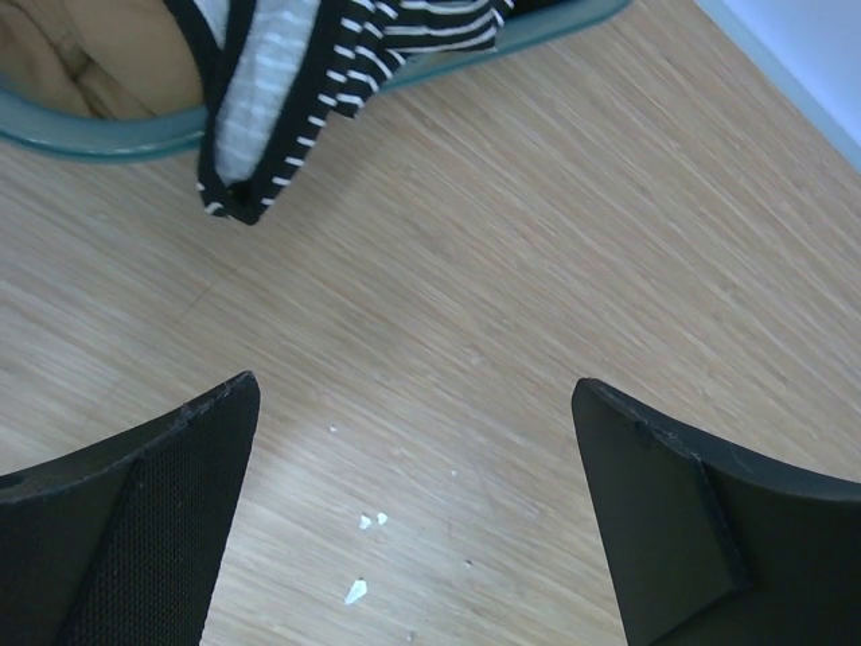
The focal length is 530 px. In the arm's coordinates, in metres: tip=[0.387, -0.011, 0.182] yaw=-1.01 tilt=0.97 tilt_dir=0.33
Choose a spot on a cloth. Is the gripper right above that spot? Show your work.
Cloth: at (112, 59)
Spot straight below the gripper: (333, 372)
Gap right in the image ≈ -0.104 m
Gap up in the image ≈ 0.136 m
Image right, in the arm's axes = (cos(yaw), sin(yaw)) = (cos(-1.01), sin(-1.01)) = (0.532, -0.847)
Image up, in the arm's axes = (-sin(yaw), cos(yaw)) = (0.847, 0.532)
Move = gap right * image right + gap up * image up = -0.104 * (0.532, -0.847) + 0.136 * (0.847, 0.532) = (0.060, 0.160) m
New position = tip + move = (0.387, -0.011) + (0.060, 0.160) = (0.447, 0.149) m
Length of the move = sqrt(0.060^2 + 0.160^2) = 0.171 m
Lined up (within 0.02 m)? 0.171 >= 0.02, so no
